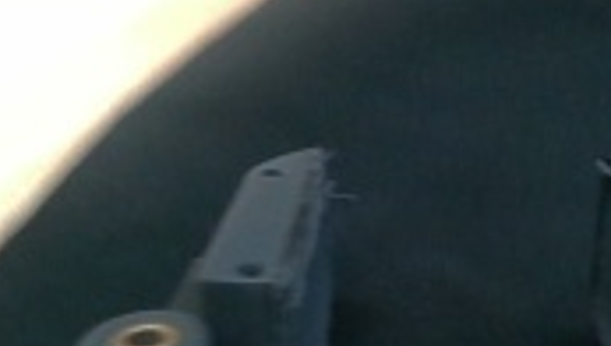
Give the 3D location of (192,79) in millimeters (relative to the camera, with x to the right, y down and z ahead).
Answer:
(-28, -24, 203)

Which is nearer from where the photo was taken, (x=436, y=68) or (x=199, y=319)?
(x=199, y=319)

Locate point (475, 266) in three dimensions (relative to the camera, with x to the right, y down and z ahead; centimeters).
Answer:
(3.9, 2.2, 17.3)

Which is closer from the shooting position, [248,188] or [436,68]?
[248,188]

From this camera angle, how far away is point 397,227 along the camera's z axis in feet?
0.591

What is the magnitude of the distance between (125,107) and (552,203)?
0.110 m

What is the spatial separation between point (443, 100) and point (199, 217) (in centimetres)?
7.2

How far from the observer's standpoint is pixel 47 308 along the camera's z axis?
0.529ft

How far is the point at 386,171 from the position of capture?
0.623 ft

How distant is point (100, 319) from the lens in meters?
0.160

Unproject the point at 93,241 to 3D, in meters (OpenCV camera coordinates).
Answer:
(-0.045, 0.015, 0.172)

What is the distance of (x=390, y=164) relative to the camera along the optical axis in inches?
7.53

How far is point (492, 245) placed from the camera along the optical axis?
0.580 feet

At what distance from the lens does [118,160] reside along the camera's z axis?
186 millimetres

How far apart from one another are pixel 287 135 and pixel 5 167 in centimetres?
6.6

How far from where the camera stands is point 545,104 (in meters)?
0.206

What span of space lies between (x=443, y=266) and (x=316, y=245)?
8.6cm

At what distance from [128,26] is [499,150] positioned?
0.105 meters

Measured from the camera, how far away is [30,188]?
185 mm

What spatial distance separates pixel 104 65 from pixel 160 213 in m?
0.051

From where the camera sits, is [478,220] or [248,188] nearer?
[248,188]
